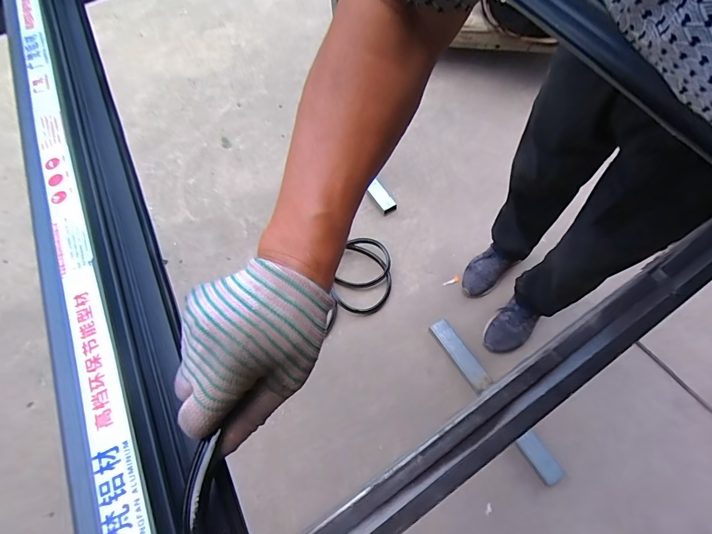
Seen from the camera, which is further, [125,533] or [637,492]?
[637,492]

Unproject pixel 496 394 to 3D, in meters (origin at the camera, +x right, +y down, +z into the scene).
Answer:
(0.107, 0.097, 0.277)

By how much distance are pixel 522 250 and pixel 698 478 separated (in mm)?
728

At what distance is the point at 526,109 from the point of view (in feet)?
4.740

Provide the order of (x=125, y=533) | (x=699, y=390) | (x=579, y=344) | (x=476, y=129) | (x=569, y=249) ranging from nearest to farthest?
(x=125, y=533) < (x=579, y=344) < (x=569, y=249) < (x=699, y=390) < (x=476, y=129)

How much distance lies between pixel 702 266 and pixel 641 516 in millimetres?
982

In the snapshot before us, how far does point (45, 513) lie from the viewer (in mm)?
951

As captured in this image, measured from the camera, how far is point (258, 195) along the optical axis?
4.468 ft

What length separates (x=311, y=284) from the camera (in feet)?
0.853

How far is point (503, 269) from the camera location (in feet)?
3.813

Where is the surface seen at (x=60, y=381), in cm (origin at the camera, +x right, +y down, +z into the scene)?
(-20.4, 7.9, 25.1)

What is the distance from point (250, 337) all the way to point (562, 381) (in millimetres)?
234

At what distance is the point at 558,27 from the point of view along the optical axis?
438 mm

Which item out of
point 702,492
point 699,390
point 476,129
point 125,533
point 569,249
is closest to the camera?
point 125,533

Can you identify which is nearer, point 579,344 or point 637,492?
point 579,344

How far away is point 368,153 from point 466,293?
0.980 metres

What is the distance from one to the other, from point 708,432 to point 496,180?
3.155 feet

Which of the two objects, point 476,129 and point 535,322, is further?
point 476,129

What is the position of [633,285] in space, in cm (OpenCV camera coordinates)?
(23.4, 1.6, 30.7)

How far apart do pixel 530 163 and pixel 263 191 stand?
0.941 metres

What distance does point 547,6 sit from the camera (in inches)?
16.78

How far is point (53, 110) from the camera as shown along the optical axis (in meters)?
0.334

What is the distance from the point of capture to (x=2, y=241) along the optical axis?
1.287 meters
